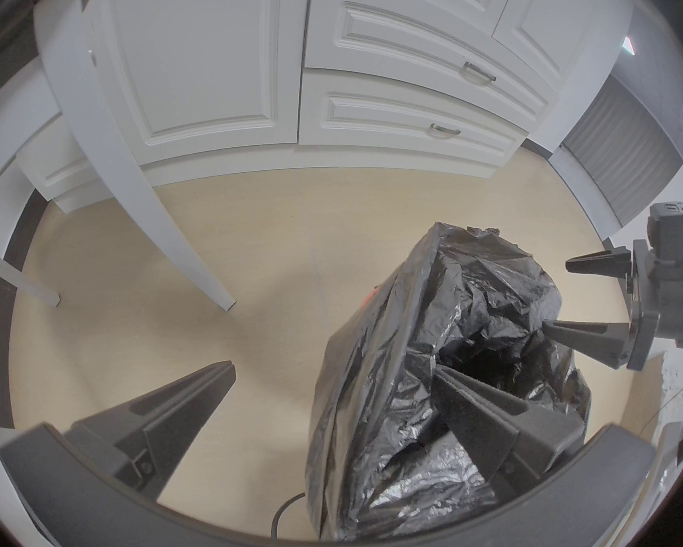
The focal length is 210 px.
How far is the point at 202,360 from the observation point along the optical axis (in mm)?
288

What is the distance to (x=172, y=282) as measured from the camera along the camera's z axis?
0.33 m

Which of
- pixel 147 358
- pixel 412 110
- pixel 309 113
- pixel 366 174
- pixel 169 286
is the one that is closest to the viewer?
pixel 147 358

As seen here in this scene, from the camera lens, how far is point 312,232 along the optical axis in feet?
1.44

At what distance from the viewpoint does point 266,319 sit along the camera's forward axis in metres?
0.34

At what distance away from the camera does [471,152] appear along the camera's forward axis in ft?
1.85

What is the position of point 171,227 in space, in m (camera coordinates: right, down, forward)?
(-0.144, -0.038, 0.139)

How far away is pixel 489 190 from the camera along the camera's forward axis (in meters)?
0.69

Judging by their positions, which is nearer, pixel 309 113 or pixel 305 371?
pixel 305 371

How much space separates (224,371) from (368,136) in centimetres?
55.6

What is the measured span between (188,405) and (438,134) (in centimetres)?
69.6

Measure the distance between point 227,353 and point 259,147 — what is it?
0.45m

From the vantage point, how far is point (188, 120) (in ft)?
0.95

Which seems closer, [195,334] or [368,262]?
[195,334]

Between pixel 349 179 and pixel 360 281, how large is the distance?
0.982 ft

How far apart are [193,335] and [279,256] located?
21.8cm

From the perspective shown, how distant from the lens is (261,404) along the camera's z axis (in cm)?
28.2

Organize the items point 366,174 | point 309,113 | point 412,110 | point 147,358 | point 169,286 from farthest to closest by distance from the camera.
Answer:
point 366,174, point 412,110, point 309,113, point 169,286, point 147,358

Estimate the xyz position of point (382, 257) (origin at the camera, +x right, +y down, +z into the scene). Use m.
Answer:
(0.090, -0.035, 0.445)

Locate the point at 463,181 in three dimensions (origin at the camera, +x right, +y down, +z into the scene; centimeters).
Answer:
(45.7, -33.5, 66.4)

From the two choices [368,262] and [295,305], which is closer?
[295,305]

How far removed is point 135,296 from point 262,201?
1.139ft

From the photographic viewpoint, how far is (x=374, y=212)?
49.8 cm
